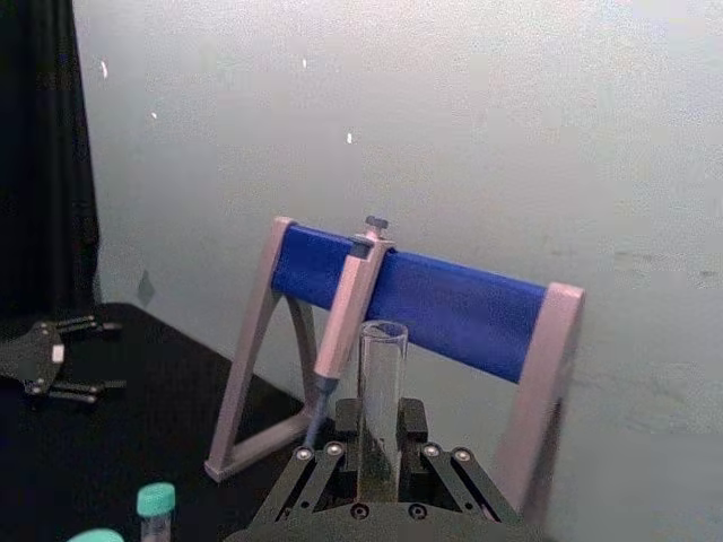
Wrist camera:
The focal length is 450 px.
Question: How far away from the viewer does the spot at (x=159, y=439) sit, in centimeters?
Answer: 51.4 cm

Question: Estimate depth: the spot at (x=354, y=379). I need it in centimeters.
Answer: 56.5 cm

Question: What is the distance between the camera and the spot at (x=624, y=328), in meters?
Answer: 0.370 m

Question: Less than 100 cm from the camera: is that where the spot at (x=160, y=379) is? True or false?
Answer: True

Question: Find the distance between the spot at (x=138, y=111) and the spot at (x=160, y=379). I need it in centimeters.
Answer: 48.4 cm

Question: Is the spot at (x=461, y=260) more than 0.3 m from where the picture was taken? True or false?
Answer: True

